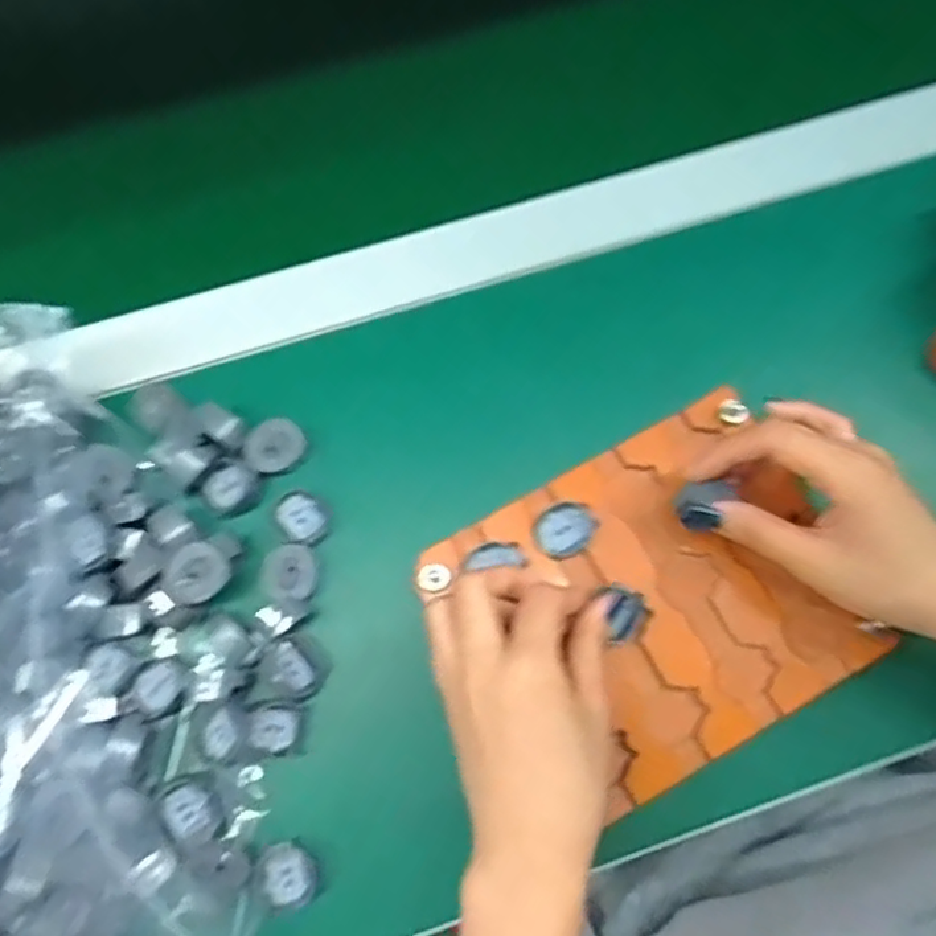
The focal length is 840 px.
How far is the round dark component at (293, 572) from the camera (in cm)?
39.6
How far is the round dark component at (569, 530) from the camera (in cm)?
40.1
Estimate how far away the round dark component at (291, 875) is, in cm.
37.2
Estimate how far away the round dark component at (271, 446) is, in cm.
41.0
